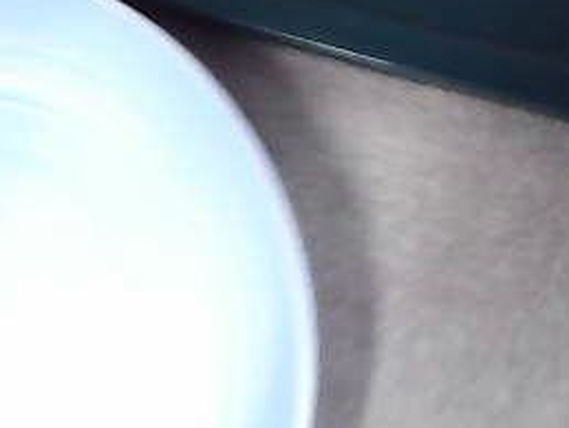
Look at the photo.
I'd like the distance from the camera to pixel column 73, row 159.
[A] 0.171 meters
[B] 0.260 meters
[B] 0.260 meters
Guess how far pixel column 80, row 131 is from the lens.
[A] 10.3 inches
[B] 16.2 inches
[A] 10.3 inches
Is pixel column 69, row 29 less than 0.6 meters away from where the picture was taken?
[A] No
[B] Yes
[B] Yes
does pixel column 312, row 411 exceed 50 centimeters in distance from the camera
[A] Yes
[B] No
[B] No
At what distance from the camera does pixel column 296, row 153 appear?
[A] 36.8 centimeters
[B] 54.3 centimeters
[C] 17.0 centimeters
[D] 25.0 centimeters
[D] 25.0 centimeters
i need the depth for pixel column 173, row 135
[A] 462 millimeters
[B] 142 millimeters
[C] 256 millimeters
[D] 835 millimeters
[C] 256 millimeters
